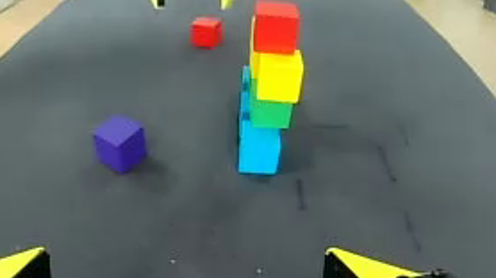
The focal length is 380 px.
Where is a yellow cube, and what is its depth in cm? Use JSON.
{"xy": [282, 72], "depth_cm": 25.6}
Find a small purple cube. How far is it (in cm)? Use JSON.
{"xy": [120, 139], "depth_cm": 28.2}
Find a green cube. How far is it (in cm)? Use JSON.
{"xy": [273, 116], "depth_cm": 27.2}
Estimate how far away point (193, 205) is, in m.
0.268
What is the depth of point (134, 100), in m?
0.381
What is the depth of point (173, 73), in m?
0.422
